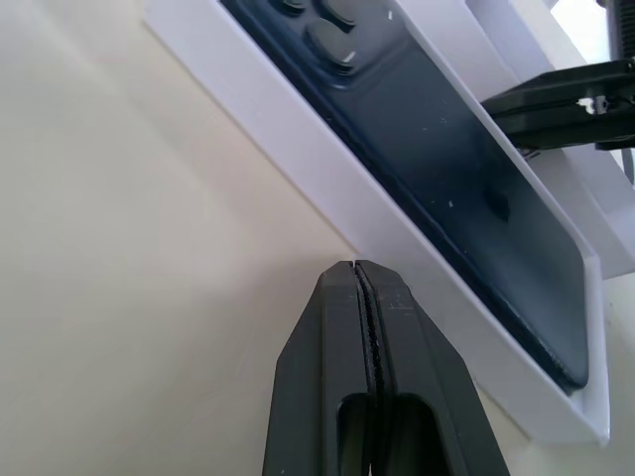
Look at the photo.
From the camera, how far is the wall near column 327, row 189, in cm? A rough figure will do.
about 10 centimetres

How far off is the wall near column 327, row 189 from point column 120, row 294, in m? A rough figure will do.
about 0.05 metres

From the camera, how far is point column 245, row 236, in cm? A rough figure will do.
about 10 centimetres

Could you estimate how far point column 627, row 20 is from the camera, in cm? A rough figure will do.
about 17 centimetres

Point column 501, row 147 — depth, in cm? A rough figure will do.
about 16 centimetres

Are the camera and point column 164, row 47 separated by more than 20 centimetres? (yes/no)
no

